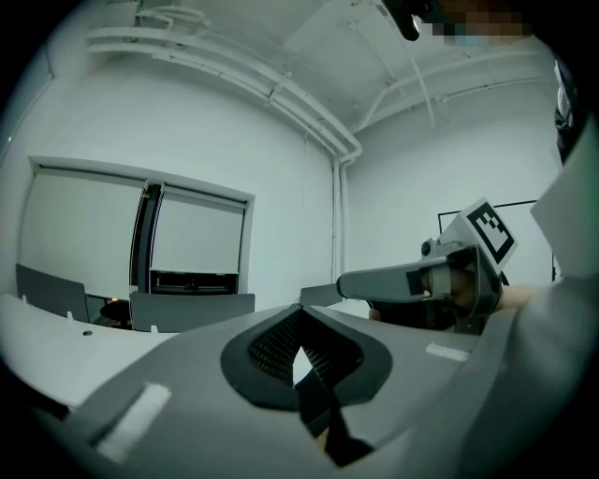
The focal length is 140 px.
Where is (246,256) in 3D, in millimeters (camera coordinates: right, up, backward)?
(-416, -160, -1076)

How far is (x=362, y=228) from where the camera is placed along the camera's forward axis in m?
1.80

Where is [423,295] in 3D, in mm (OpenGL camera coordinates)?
(95, -45, -82)

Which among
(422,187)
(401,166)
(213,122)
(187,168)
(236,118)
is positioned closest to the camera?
(187,168)

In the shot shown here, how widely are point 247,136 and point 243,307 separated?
146.1 centimetres

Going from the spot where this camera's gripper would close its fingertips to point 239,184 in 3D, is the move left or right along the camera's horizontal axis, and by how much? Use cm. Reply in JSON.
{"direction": "left", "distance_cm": 48.7}

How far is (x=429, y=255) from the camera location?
0.13m

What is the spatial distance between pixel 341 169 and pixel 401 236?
1329mm

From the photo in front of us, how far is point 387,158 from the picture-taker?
1.65 meters

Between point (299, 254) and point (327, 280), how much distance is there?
538 millimetres

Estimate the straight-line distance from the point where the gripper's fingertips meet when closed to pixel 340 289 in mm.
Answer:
35

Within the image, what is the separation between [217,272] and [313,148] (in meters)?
1.84

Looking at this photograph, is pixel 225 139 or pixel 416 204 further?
pixel 416 204

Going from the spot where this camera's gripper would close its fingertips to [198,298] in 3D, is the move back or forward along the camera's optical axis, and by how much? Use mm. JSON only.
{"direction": "forward", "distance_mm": 621}

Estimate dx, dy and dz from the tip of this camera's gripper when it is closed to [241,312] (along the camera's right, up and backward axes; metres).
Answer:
(-0.418, -0.487, -0.777)

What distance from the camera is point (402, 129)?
1483mm

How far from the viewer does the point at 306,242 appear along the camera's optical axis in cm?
145.6

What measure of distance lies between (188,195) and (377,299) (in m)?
1.30

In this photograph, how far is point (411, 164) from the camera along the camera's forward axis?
4.607ft

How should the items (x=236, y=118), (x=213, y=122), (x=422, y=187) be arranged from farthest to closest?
(x=422, y=187), (x=236, y=118), (x=213, y=122)

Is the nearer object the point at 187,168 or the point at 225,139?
the point at 187,168

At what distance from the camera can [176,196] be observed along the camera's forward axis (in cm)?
86.8

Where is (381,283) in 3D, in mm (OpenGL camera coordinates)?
(67, -38, -102)

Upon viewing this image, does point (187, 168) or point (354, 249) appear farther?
point (354, 249)

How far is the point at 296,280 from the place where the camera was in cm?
132.1

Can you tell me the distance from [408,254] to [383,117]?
2.05m

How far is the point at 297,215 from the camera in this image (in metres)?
1.41
